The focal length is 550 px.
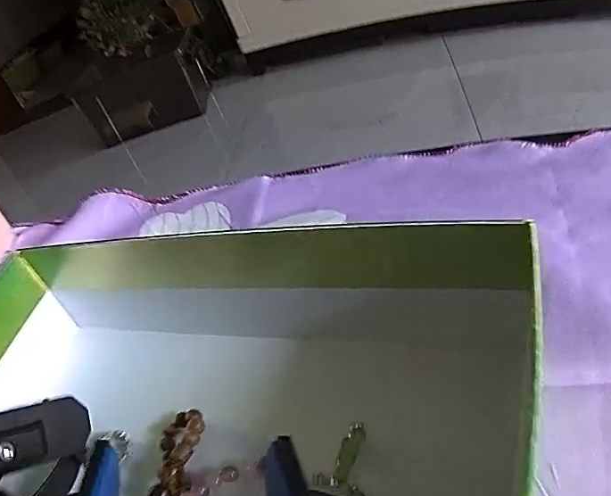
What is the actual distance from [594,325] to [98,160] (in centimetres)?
169.9

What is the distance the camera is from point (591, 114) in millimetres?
1137

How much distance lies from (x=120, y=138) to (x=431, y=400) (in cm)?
167.8

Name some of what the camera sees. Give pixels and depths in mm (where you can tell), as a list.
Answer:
- box (293, 252): 235 mm
- bead bracelets (172, 494)

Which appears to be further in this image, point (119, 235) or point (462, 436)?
point (119, 235)

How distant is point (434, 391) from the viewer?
23.3 cm

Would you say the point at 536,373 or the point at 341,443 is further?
the point at 341,443

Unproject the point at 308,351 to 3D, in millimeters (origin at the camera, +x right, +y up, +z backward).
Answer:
(2, -51, -270)

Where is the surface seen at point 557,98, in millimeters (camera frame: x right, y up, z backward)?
(628, 374, -1219)

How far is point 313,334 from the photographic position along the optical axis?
27.1 cm

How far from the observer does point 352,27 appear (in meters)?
1.61

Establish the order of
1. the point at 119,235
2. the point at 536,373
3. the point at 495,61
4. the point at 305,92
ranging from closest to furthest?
the point at 536,373
the point at 119,235
the point at 495,61
the point at 305,92

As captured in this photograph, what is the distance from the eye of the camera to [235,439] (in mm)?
242

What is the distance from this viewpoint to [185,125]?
5.488ft

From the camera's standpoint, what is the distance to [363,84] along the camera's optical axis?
1.52 meters

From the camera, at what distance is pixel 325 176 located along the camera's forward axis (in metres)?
0.39

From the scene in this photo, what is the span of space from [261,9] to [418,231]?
5.156 ft

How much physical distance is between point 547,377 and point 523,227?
76 mm
